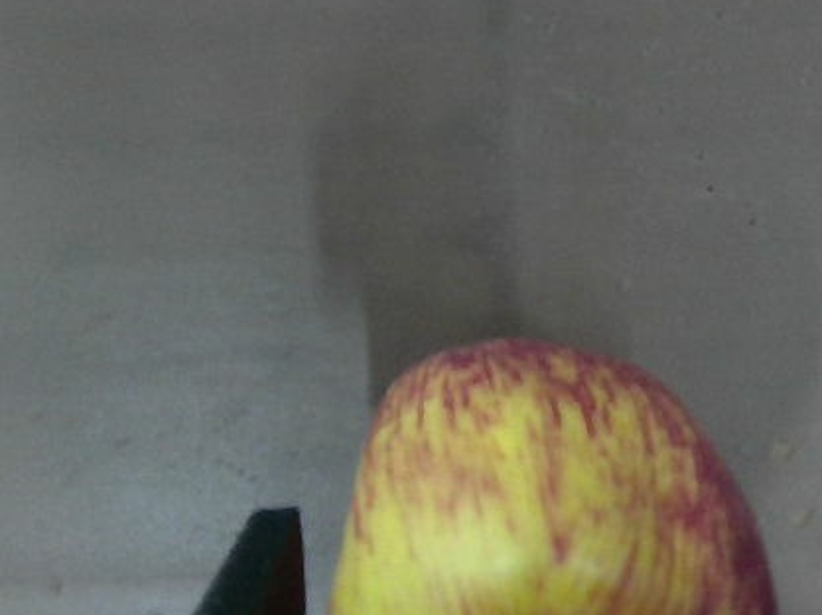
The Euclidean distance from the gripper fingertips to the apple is 0.059 m.
